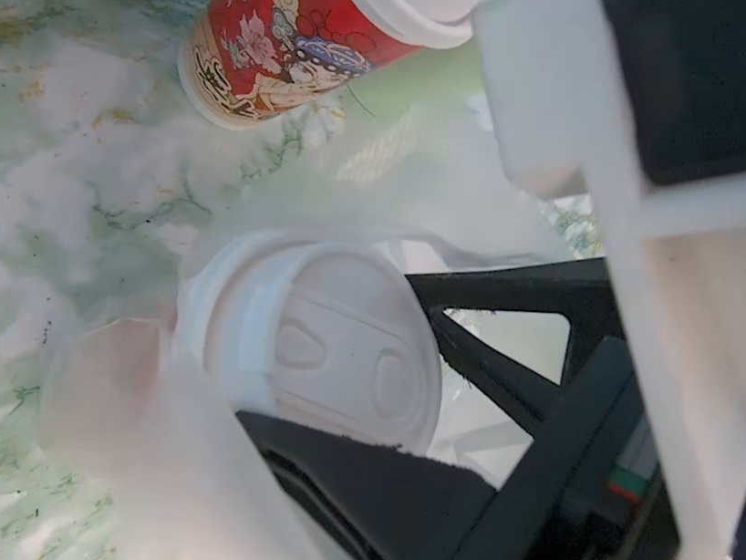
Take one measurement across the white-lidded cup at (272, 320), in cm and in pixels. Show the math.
Actual span ≈ 8.2 cm
Endpoints: (179, 297), (439, 362)
Span in pixels = sqrt((439 - 179)^2 + (362 - 297)^2) = 268 px
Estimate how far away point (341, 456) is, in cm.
12.8
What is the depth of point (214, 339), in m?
0.16
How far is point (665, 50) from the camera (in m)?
0.07
